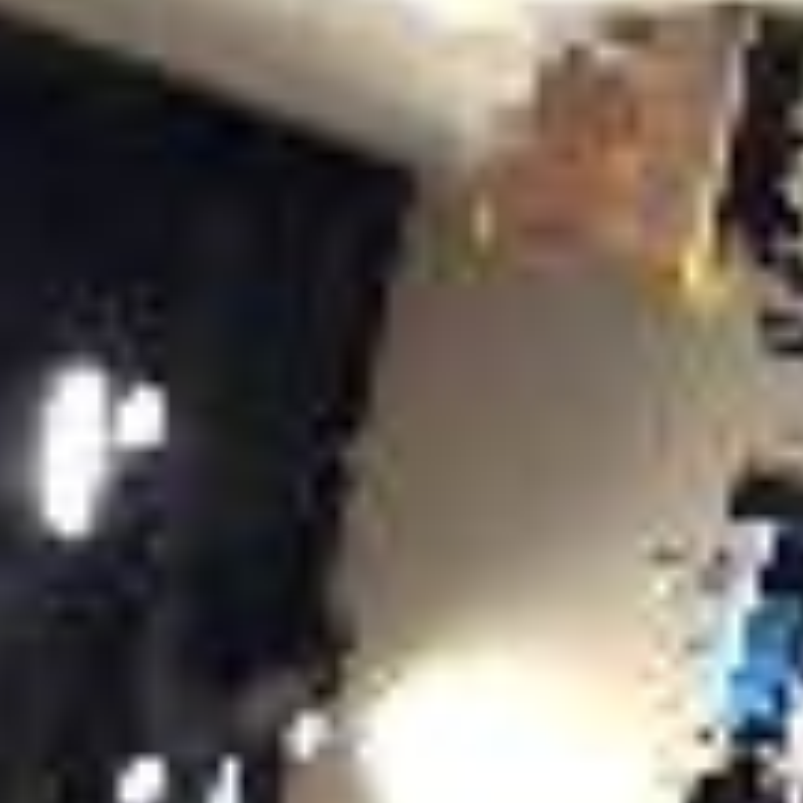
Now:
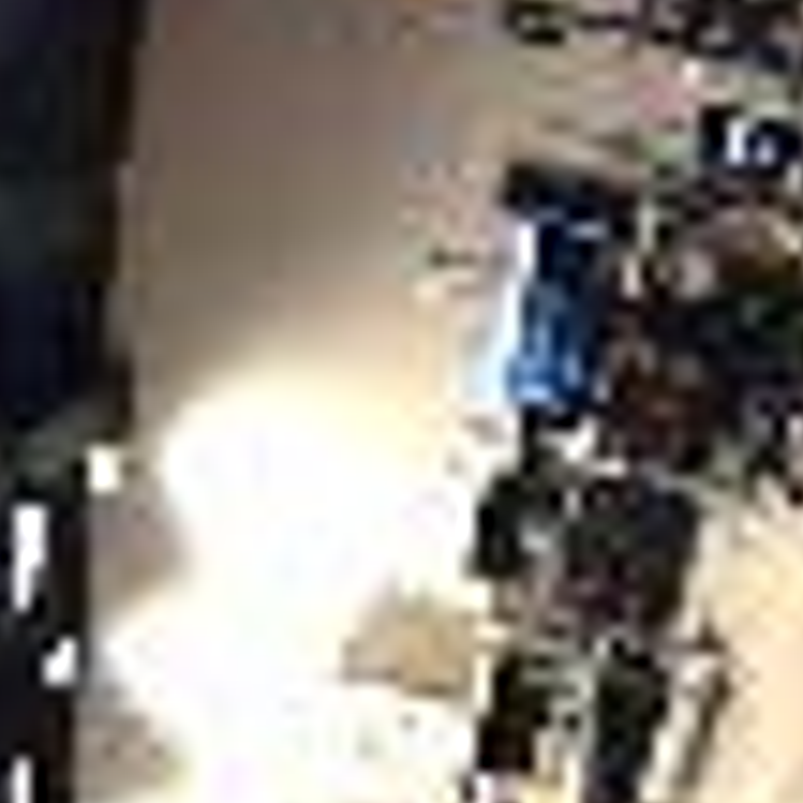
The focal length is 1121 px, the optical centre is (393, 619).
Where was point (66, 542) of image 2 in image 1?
[259, 799]
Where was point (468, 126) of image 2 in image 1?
[710, 429]
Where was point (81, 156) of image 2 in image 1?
[318, 424]
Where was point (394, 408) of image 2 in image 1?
[609, 701]
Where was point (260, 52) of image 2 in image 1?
[503, 340]
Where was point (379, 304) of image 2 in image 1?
[604, 598]
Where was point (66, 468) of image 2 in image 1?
[269, 727]
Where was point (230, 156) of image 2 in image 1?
[465, 438]
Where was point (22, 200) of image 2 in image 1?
[258, 461]
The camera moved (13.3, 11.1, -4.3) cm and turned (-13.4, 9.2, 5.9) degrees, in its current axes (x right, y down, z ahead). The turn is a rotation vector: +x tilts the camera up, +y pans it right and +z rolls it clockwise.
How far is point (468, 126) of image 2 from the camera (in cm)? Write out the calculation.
In image 1: (710, 429)
Lens distortion: too large to triangulate
Depth ≈ 479.6 cm
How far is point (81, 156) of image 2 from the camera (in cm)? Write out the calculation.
In image 1: (318, 424)
Lens distortion: too large to triangulate
Depth ≈ 510.8 cm
